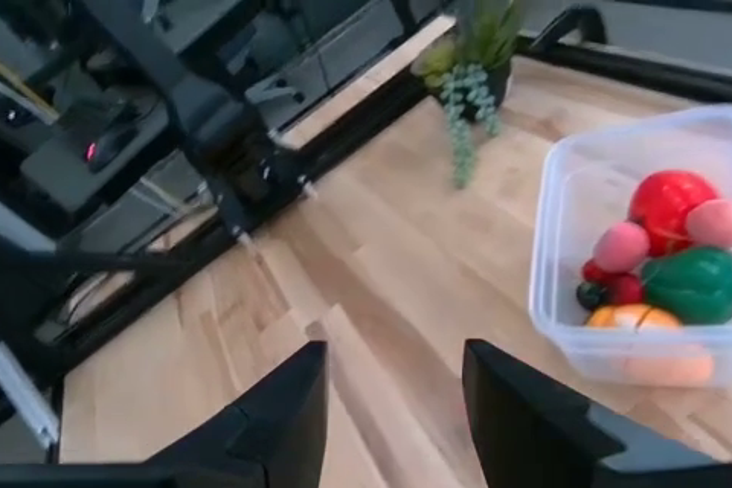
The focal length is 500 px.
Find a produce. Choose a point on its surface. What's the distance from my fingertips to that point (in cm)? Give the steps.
Where the fingertips would meet: pixel (404, 360), depth ≈ 10.9 cm
Produce: pixel (673, 191), depth ≈ 32.7 cm
Forward = object depth − fingertip depth = 32.7 − 10.9 = 21.8 cm
Right of the fingertips ≈ 19.9 cm
Down from the fingertips ≈ -7.4 cm
Total distance = √(forward² + right² + down²) = √(21.8² + 19.9² + (-7.4)²) = 30.4 cm
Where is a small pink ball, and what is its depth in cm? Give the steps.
Position in the image: (622, 244)
Edges: (620, 221), (620, 272)
Size in the image = 272 − 221 = 51 px
Real size ≈ 3.4 cm
Depth = focal length × real size ÷ size in the image = 500 × 3.4 ÷ 51 = 33.3 cm
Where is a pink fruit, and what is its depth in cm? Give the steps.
Position in the image: (717, 226)
Edges: (716, 200), (716, 246)
Size in the image = 246 − 200 = 46 px
Real size ≈ 2.8 cm
Depth = focal length × real size ÷ size in the image = 500 × 2.8 ÷ 46 = 30.4 cm
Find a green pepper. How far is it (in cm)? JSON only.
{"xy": [697, 287], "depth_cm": 29.1}
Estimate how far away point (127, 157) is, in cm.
97.9
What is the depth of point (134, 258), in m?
0.632
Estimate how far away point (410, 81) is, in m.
0.695
